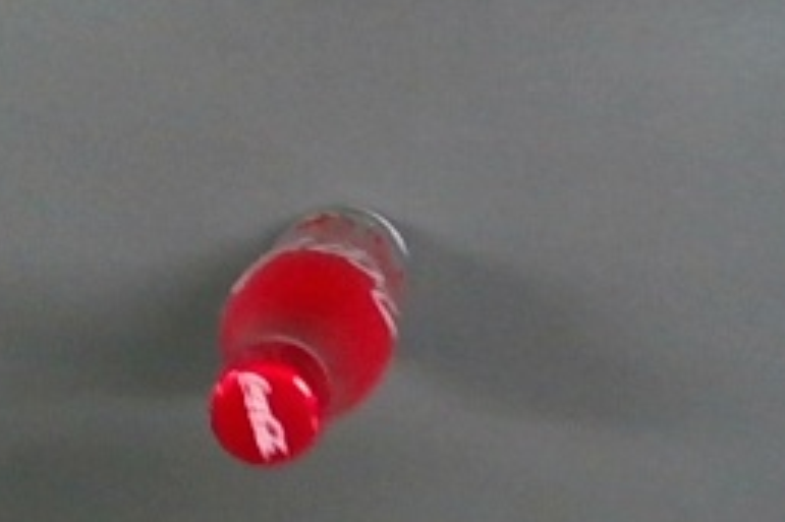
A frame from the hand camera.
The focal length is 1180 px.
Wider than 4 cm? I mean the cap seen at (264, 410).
no
